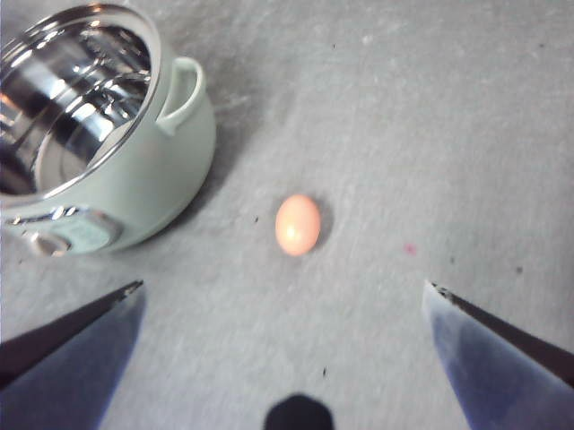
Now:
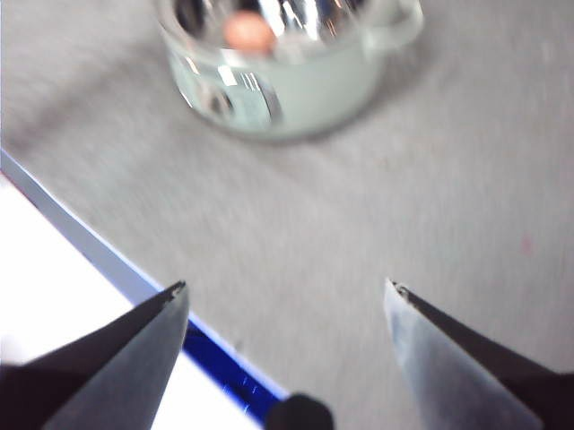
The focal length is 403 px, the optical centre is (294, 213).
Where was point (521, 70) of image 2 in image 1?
[348, 68]
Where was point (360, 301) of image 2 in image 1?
[272, 375]
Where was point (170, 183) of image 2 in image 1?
hidden
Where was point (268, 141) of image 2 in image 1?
[137, 243]
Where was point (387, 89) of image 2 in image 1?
[232, 140]
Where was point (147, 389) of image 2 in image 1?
on the gripper
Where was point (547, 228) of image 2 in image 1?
[423, 218]
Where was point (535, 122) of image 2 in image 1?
[378, 114]
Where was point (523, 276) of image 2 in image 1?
[416, 278]
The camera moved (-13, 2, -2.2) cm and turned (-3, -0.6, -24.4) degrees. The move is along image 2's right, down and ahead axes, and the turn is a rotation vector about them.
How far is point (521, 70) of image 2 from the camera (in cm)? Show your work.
Match in image 1: (348, 68)
Lens distortion: small
With the camera's turn undone = (348, 68) rotated by (3, 0.6, 24.4) degrees = (414, 81)
Parallax in x = 414 - 521 = -107 px
Pixels from centre = 414 - 294 = 120 px
Depth = (focal length · move right - pixels from centre · move ahead) / parallax = (403 · (-13) - 120 · (-2.2)) / (-107) = (-5239 - (-264)) / (-107) = -4975 / (-107) = 46.5 cm
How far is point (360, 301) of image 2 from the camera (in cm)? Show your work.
Match in image 1: (272, 375)
Lens distortion: small
With the camera's turn undone = (272, 375) rotated by (3, 0.6, 24.4) degrees = (217, 329)
Parallax in x = 217 - 360 = -143 px
Pixels from centre = 217 - 294 = -77 px
Depth = (focal length · move right - pixels from centre · move ahead) / parallax = (403 · (-13) - (-77) · (-2.2)) / (-143) = (-5239 - 169.4) / (-143) = -5408.4 / (-143) = 37.8 cm
